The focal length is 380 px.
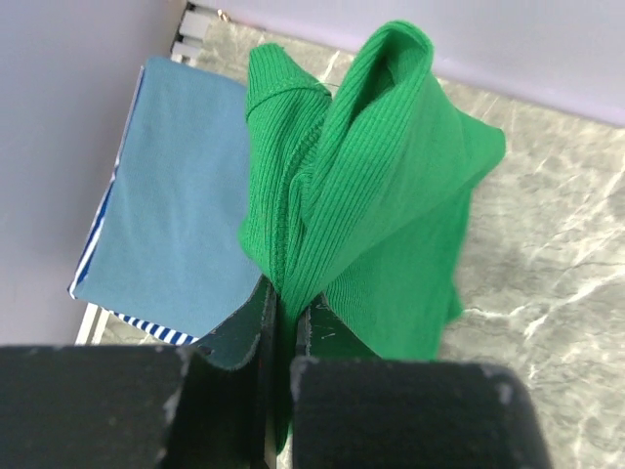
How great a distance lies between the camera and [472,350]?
0.922 feet

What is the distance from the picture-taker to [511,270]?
0.28 m

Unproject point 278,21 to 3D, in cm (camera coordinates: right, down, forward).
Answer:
(-2.6, -17.5, 30.9)

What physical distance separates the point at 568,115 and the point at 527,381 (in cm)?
19.5

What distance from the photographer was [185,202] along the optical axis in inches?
10.77

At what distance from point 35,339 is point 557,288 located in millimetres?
424

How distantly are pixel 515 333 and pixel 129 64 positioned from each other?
0.38m

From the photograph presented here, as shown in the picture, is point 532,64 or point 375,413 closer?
point 375,413

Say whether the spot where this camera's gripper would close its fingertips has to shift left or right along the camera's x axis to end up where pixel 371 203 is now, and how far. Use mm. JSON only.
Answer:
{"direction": "right", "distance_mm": 24}

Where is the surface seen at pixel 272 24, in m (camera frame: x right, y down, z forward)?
(-0.031, -0.175, 0.313)

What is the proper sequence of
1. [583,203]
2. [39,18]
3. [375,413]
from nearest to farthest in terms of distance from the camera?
1. [375,413]
2. [39,18]
3. [583,203]

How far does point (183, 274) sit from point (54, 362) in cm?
25.0

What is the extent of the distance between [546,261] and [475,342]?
0.08 m

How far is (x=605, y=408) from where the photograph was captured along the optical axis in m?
0.27

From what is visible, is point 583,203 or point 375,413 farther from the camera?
point 583,203

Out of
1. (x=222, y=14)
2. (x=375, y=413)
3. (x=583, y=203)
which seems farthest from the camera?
(x=222, y=14)

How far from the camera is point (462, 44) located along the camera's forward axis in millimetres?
263

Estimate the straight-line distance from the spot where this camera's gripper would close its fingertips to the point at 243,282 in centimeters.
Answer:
12.6

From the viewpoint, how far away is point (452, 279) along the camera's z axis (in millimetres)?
275

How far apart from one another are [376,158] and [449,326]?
213 mm

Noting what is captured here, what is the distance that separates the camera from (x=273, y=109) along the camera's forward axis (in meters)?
0.13

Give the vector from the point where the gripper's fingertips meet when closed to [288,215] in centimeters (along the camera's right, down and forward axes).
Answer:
(-0.1, -2.4, -3.4)

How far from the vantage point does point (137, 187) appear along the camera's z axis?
0.28 metres

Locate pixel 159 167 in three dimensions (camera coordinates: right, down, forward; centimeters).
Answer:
(-11.0, -5.0, 27.6)

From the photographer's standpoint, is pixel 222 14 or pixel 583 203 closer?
pixel 583 203

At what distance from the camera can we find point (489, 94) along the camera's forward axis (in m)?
0.28

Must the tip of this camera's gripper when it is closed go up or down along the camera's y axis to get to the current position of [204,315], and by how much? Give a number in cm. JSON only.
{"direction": "down", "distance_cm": 3.8}
